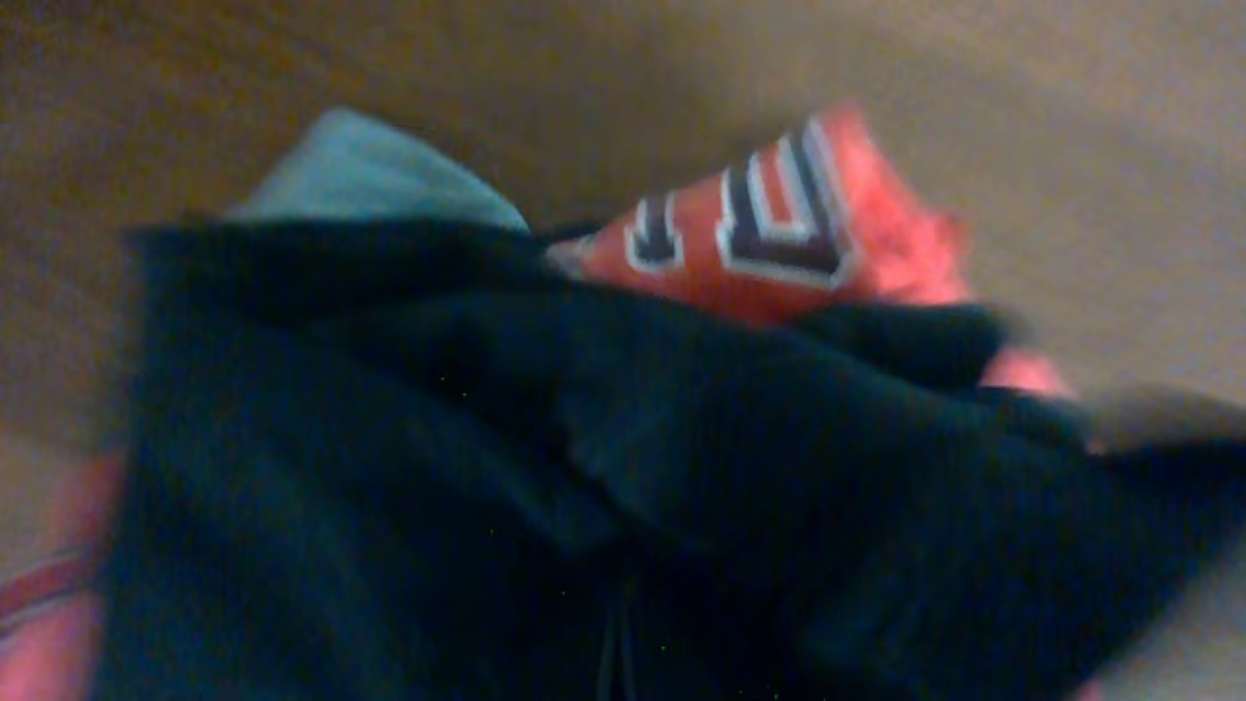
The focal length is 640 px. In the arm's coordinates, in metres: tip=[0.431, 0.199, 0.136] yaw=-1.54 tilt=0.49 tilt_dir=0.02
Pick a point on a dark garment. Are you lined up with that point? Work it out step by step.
Dark garment: pixel (509, 485)
Spot straight below the gripper: (622, 452)
Error right in the image ≈ -0.018 m
Error up in the image ≈ 0.014 m, ignoring height (the point only appears below the landing spot because of the viewpoint)
Image right, in the arm's axes = (cos(yaw), sin(yaw)) = (cos(-1.54), sin(-1.54)) = (0.031, -1.000)
Image up, in the arm's axes = (-sin(yaw), cos(yaw)) = (1.000, 0.031)
Move = error right × image right + error up × image up = -0.018 × (0.031, -1.000) + 0.014 × (1.000, 0.031) = (0.013, 0.018) m
Goal = tip + move = (0.431, 0.199) + (0.013, 0.018) = (0.444, 0.217) m
Distance to move = √(0.013² + 0.018²) = 0.022 m
Lined up (within 0.02 m)? 0.022 ≥ 0.02, so no
